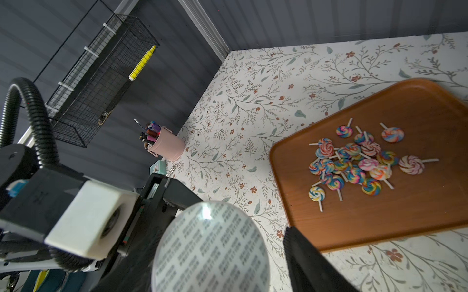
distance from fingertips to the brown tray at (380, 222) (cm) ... 29
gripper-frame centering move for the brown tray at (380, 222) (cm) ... right 23 and down 12
